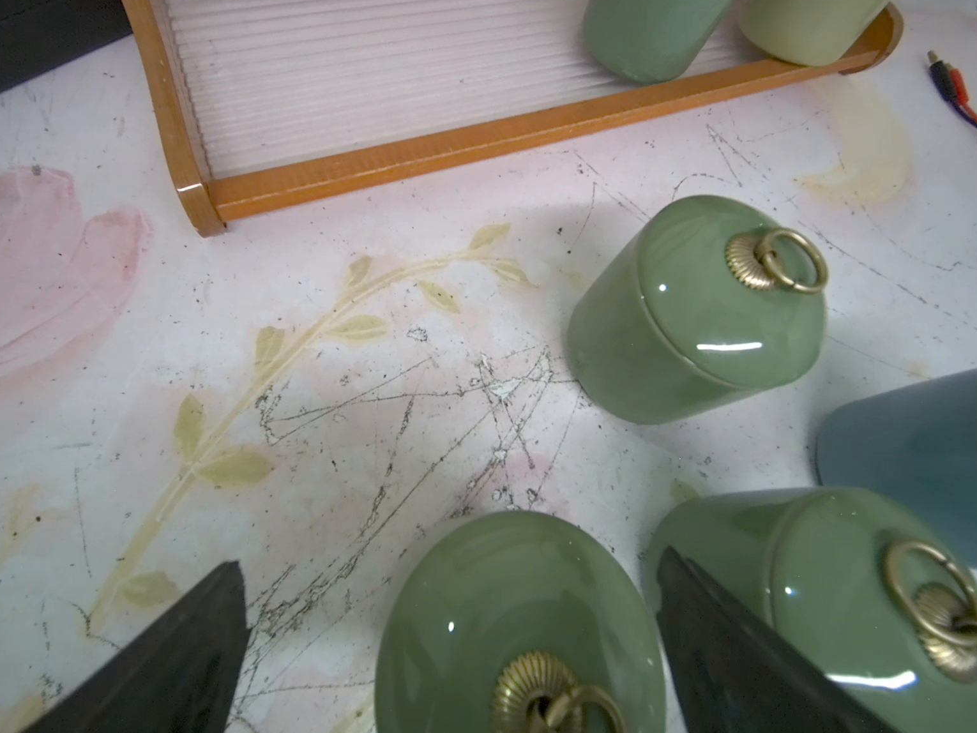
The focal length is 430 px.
**Does the hand's line of travel pass the green jar at pixel (x=696, y=328) at a distance of 4.2 centimetres or less? (Y/N)**
N

**Left or right: which way must the jaws travel to line up with the blue canister at pixel (x=964, y=445)?**
right

**How far should the end effector advance along its axis to be level with the green jar at pixel (x=696, y=328)? [cm] Number only.**
7.2

